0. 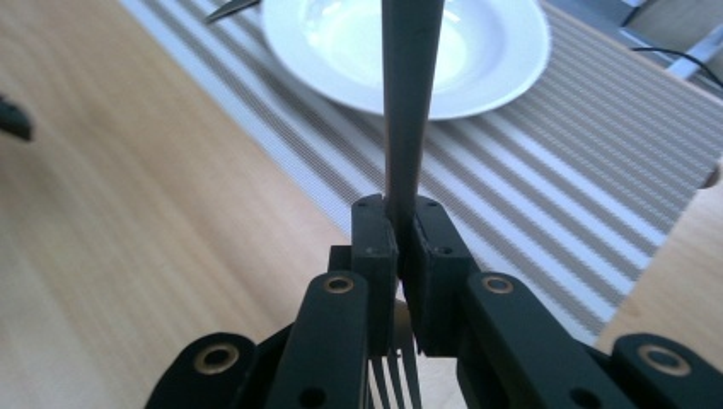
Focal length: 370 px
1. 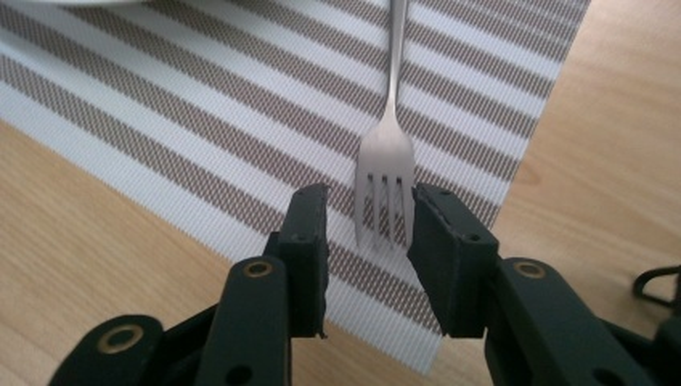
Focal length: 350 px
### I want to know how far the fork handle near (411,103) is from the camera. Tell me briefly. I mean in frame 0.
Roughly 63 millimeters.

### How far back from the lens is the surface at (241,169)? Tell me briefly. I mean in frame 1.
148 millimeters or so.

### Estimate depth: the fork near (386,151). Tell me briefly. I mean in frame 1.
Depth: 149 millimeters.

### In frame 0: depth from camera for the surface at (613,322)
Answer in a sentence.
I'd say 204 millimeters.

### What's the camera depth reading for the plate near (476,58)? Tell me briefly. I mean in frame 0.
Somewhere near 283 millimeters.

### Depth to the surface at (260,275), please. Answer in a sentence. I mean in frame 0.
The surface at (260,275) sits about 207 millimeters away.

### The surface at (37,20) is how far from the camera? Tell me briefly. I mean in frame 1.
Close to 173 millimeters.

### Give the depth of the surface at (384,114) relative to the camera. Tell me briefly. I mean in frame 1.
About 154 millimeters.

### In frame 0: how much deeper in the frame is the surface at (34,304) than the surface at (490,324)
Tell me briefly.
About 133 millimeters.

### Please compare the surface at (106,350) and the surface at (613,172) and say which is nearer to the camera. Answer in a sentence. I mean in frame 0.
That's the surface at (106,350).

